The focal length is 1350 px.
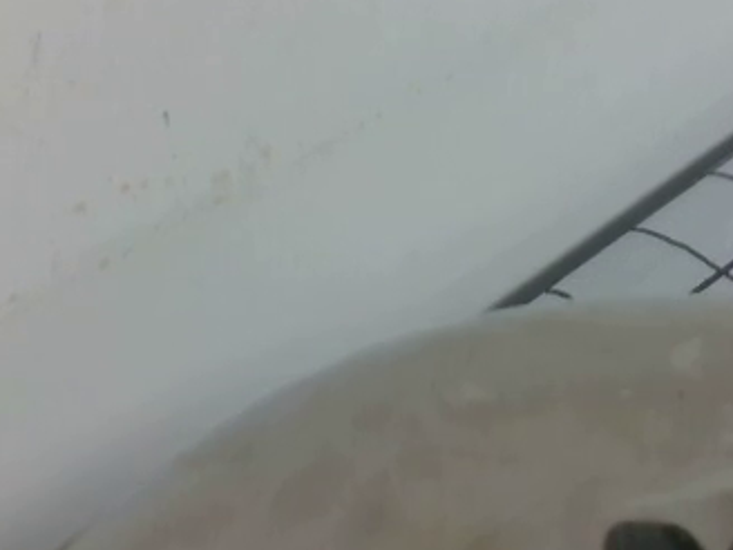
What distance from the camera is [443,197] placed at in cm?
37.1

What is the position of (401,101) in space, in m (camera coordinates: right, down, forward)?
(0.009, -0.044, 0.342)

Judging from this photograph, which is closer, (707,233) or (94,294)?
(94,294)

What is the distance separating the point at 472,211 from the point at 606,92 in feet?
0.21

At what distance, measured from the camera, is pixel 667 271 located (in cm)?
39.4

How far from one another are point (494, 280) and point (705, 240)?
0.210 ft

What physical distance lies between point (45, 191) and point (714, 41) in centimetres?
26.2

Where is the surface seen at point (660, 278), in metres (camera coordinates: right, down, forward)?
(0.085, 0.001, 0.391)

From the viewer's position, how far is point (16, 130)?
0.26 m

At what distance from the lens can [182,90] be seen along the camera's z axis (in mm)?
285

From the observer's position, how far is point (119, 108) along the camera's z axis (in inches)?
10.83

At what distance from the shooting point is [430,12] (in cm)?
33.6

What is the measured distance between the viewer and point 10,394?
284 mm

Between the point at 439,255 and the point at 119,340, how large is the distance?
11.1cm

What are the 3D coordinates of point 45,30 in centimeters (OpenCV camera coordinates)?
(-6.0, -4.6, 25.5)

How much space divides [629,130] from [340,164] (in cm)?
13.6

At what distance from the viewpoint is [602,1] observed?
1.284 ft

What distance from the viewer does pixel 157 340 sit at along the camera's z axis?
0.31 m

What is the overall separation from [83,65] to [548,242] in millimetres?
195
